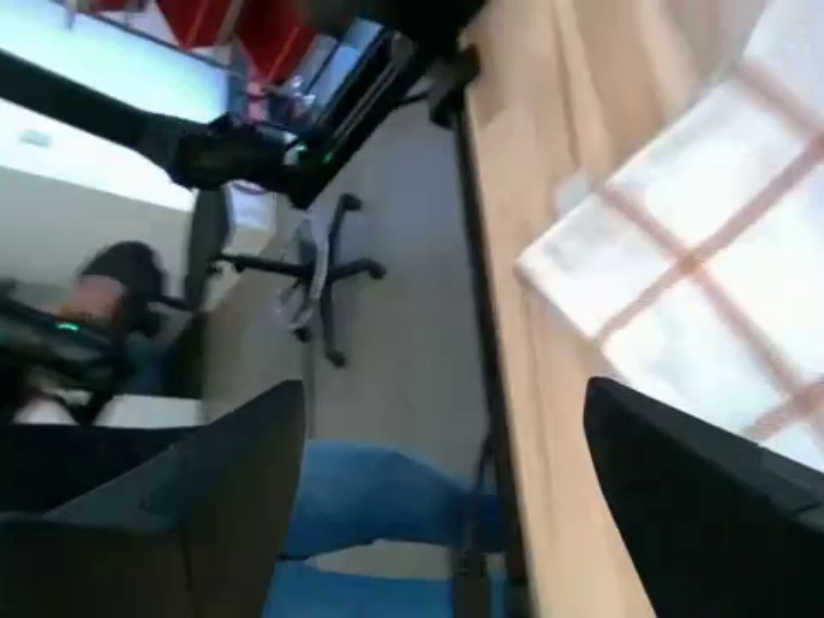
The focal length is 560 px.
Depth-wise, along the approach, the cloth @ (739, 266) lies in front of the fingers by 0.116 metres.
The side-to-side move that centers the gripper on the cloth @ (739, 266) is 0.125 metres right.
